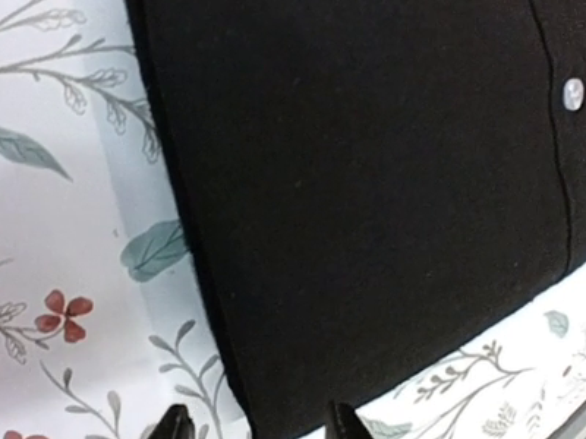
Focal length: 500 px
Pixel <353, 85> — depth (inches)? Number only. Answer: 5.3
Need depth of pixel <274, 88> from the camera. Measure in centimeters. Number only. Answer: 12.6
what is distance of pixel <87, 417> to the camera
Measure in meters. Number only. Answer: 0.124
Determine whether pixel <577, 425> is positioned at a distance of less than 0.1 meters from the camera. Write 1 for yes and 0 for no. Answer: 0
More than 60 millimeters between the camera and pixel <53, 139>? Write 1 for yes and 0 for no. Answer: 1
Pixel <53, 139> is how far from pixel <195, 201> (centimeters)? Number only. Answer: 3.9
